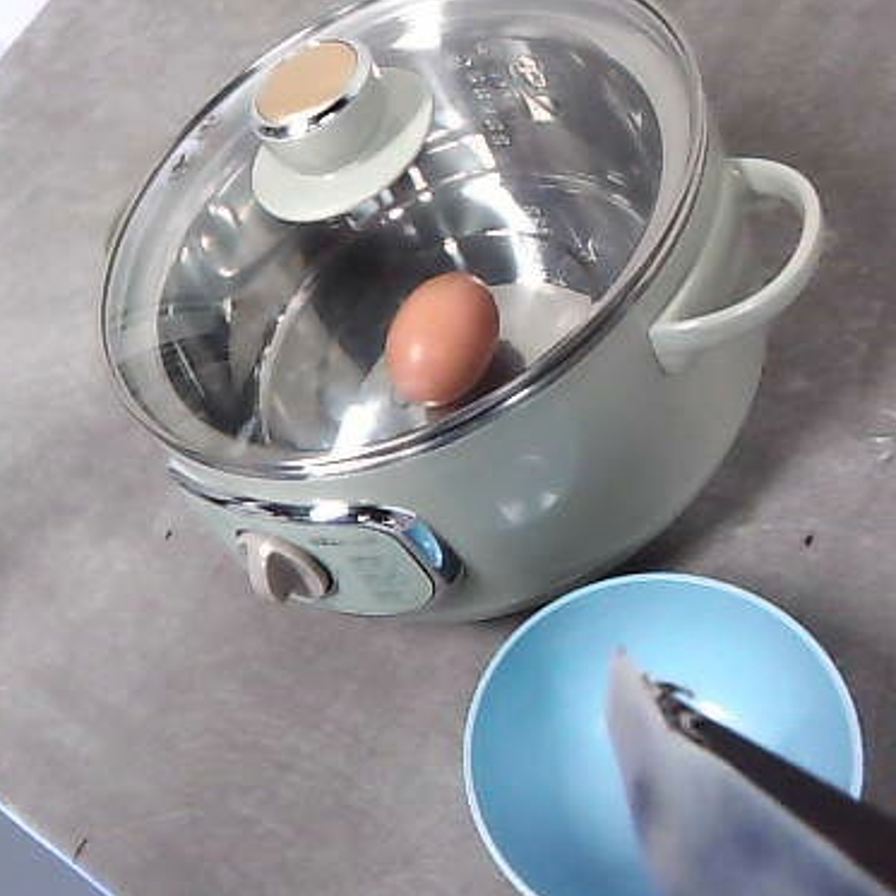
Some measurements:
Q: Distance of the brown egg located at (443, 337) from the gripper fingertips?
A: 30.1 cm
